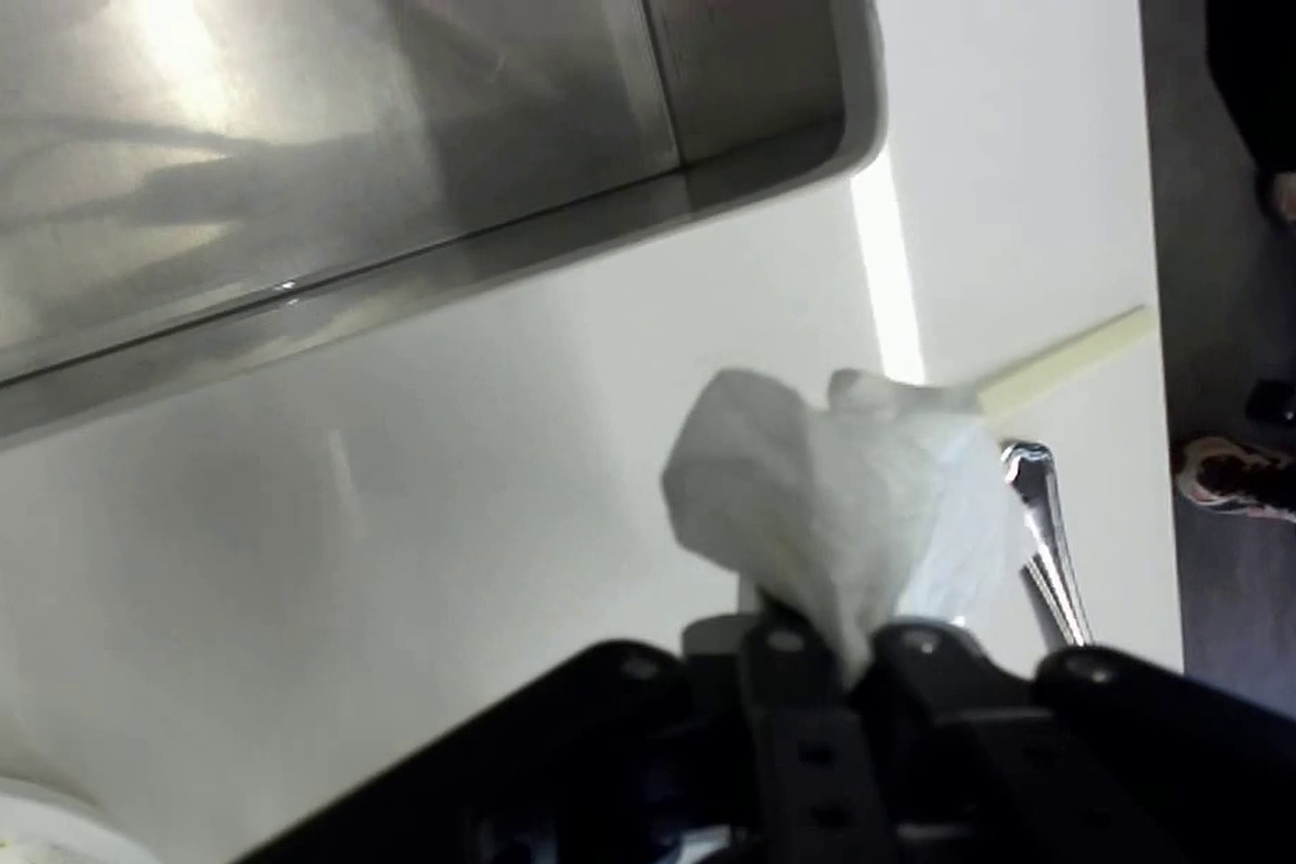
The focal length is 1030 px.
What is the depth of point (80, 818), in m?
0.239
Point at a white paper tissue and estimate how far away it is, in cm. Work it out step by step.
Pixel: (848, 502)
Opposite edges: (710, 382), (983, 601)
Size in the image = √((983 - 710)² + (601 - 382)²) = 350 px
True size ≈ 5.2 cm
Distance from the camera = focal length · true size / size in the image = 1030 · 5.2 / 350 = 15.3 cm
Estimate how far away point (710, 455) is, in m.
0.152
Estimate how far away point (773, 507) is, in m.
0.144
